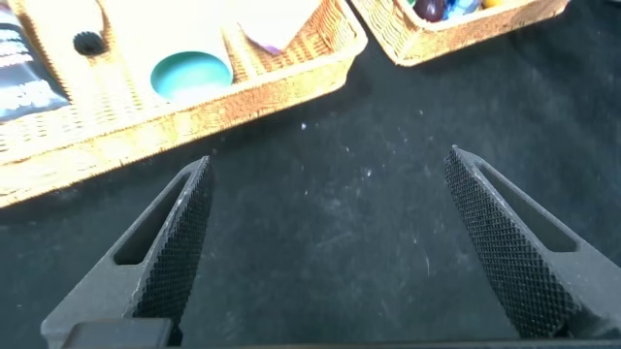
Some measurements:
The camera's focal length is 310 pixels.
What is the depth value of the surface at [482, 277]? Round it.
about 33 cm

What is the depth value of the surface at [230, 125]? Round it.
about 34 cm

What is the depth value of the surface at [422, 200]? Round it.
about 35 cm

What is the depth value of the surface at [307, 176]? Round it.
about 33 cm

